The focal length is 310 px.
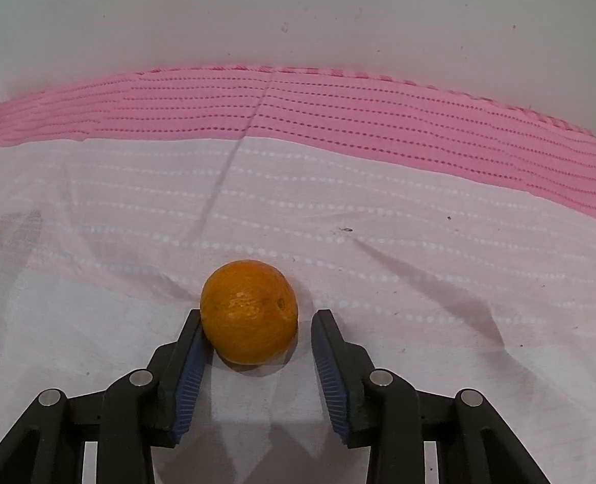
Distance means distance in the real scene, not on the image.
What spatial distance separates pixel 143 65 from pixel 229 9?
128mm

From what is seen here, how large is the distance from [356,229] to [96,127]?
0.785 ft

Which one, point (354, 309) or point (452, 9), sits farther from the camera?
point (452, 9)

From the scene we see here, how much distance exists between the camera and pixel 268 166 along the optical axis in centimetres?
19.0

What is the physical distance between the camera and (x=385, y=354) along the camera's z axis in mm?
121

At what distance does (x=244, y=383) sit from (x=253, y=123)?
0.184 metres

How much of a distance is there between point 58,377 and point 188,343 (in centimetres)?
7.4

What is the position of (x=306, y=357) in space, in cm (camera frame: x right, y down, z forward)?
(0.4, 4.5, 11.8)

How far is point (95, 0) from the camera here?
224 millimetres

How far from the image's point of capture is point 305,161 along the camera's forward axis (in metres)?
0.196

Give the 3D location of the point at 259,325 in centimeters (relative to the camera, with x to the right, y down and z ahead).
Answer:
(-1.2, 2.7, 10.0)

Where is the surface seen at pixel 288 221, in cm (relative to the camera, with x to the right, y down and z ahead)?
(-0.5, -1.1, 16.3)

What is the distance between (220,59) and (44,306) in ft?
0.979

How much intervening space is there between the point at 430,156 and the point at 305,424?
0.195 metres

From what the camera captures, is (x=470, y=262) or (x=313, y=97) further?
(x=313, y=97)

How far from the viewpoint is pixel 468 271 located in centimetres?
14.9

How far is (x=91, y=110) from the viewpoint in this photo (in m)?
0.249

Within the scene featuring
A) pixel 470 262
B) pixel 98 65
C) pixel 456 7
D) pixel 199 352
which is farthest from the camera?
pixel 98 65

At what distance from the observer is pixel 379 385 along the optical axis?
3.01 inches

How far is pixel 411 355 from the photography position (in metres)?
0.120

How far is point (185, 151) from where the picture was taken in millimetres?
200

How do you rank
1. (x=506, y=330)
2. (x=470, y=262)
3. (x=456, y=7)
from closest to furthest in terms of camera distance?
(x=506, y=330), (x=470, y=262), (x=456, y=7)

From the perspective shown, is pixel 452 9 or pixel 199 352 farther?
pixel 452 9
